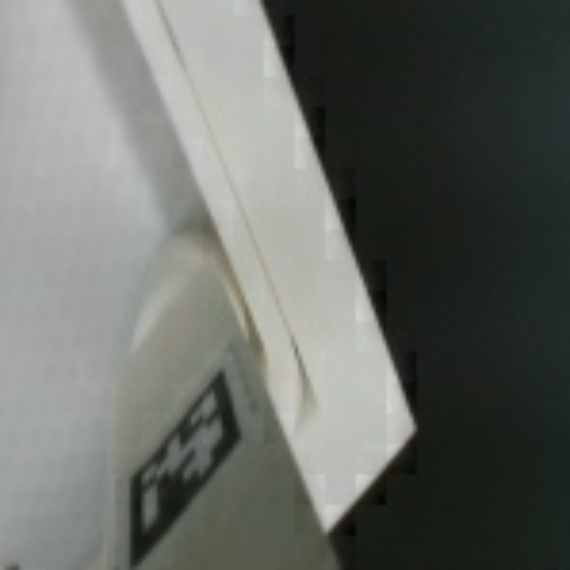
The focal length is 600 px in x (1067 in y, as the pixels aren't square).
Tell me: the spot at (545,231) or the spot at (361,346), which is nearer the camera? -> The spot at (361,346).
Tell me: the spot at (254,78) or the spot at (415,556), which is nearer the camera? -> The spot at (254,78).
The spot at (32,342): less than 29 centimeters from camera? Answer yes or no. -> Yes.
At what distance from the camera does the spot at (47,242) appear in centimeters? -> About 17.9 centimeters.
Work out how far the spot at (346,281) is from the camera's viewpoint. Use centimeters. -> It's roughly 16.6 centimeters from the lens.
